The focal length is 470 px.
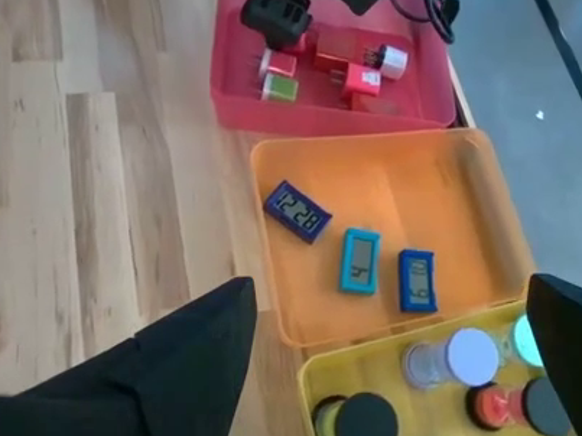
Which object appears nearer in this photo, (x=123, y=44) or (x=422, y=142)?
(x=422, y=142)

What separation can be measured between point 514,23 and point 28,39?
1998 mm

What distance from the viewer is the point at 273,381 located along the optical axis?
421 millimetres

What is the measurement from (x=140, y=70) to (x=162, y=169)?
0.120 metres

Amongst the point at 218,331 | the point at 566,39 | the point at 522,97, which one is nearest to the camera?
the point at 218,331

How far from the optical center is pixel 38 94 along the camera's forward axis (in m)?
0.485

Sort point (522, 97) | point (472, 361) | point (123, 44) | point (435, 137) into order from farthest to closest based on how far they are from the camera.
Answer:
point (522, 97) > point (123, 44) > point (435, 137) > point (472, 361)

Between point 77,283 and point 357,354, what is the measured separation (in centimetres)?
25.0

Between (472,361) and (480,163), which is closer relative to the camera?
(472,361)

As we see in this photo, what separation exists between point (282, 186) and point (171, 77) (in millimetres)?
174

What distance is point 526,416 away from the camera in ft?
1.195

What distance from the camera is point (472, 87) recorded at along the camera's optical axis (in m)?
1.732

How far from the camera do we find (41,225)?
0.440 metres

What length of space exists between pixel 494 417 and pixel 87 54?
544mm

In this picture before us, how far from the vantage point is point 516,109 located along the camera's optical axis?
172.9 cm

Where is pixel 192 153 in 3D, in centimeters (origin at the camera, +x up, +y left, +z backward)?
(6.5, 9.7, -48.9)

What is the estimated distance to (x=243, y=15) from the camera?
0.416 m

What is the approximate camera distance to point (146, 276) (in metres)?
0.438

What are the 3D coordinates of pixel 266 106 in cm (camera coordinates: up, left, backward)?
(11.1, 2.2, -46.6)

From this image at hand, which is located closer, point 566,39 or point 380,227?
point 380,227

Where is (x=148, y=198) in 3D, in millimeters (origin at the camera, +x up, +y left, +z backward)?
(19, 133, -464)

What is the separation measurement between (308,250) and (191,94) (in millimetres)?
210

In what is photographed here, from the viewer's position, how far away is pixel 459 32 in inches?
72.14
